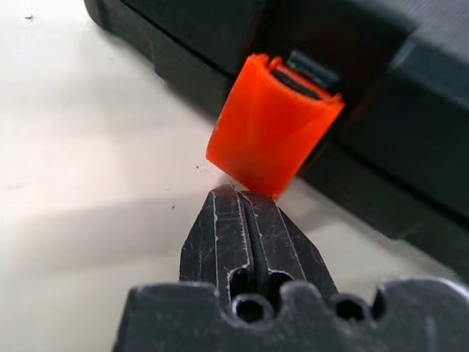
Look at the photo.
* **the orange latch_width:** 2.6 cm
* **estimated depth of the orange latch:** 8.3 cm
